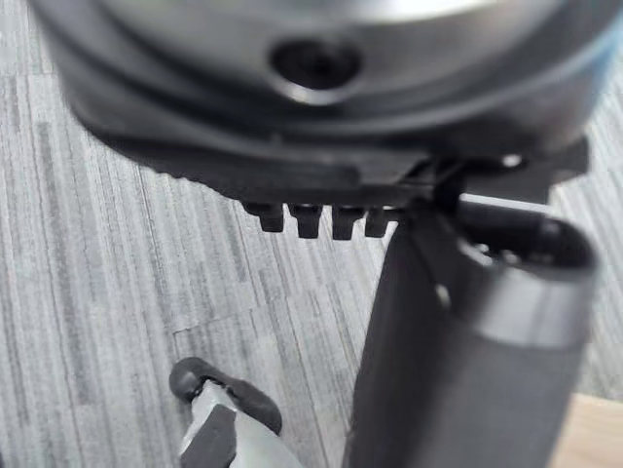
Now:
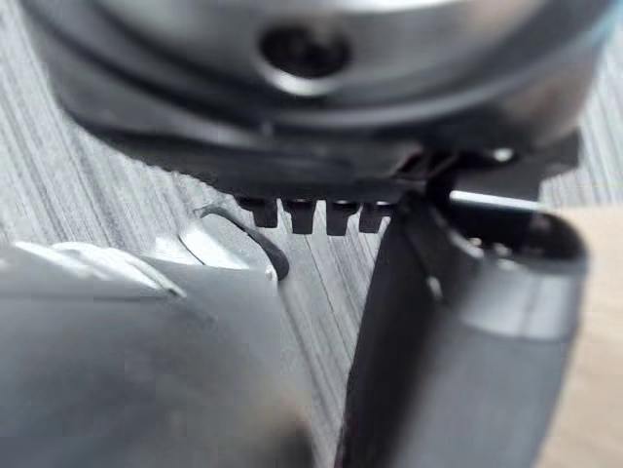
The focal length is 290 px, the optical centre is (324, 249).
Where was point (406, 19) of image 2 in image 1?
moved
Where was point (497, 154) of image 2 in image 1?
moved
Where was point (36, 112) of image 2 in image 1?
[35, 227]
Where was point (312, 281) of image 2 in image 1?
[302, 421]
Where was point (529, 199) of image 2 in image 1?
moved
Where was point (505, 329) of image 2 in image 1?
moved
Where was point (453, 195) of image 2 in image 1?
moved
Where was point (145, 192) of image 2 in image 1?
[130, 313]
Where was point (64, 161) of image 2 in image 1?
[52, 278]
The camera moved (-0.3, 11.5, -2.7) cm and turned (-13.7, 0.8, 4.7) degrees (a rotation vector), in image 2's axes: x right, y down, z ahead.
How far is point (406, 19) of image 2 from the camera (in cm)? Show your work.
In image 1: it moved, so can't triangulate
Depth by eye ≈ 3.9 cm
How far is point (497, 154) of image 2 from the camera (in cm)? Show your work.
In image 1: it moved, so can't triangulate
Depth by eye ≈ 5.3 cm
